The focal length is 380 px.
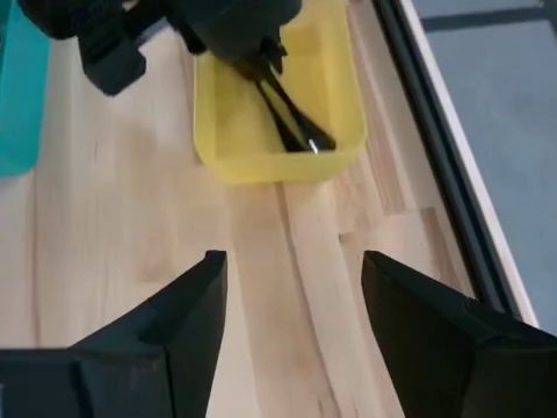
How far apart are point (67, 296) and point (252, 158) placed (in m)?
0.18

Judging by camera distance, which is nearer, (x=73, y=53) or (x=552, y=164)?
(x=73, y=53)

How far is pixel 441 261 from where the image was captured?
314 millimetres

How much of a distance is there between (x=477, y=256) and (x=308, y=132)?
17.3 cm

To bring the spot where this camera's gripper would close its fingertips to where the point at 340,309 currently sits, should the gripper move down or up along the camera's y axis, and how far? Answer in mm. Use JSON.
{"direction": "down", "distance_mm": 62}

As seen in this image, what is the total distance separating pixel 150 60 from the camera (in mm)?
372

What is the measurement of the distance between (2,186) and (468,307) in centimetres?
37.9

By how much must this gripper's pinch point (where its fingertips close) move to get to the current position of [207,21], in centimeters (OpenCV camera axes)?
(-4.7, -12.1, 9.5)

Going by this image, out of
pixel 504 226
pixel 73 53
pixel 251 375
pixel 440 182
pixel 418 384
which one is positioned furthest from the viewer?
pixel 504 226

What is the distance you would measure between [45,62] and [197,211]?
220 millimetres

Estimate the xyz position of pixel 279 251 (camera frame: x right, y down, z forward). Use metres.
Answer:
(0.000, 0.035, 0.314)

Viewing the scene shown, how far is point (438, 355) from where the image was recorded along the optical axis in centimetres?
7.3

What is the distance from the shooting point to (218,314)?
0.09 m

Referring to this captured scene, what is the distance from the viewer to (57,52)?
1.220ft

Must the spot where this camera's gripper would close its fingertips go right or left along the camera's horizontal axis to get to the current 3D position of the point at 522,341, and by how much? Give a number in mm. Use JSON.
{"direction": "right", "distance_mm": 32}

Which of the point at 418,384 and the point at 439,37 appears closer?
the point at 418,384

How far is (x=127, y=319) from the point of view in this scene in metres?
0.07

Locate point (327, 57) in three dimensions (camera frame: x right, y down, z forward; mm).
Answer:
(48, -148, 370)

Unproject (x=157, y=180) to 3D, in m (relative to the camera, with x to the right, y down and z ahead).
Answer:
(-0.107, -0.025, 0.331)

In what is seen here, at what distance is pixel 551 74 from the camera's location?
1.38m

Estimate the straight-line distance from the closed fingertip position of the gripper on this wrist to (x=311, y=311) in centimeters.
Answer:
20.1

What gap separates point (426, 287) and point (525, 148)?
4.769 ft

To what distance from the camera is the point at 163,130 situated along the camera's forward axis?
1.136 feet

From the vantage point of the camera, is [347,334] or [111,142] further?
[111,142]

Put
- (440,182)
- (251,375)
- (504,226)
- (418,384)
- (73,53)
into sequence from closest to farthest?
(418,384)
(251,375)
(440,182)
(73,53)
(504,226)

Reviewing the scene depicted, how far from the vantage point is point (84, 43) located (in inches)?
8.11

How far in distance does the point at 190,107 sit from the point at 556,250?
1263 millimetres
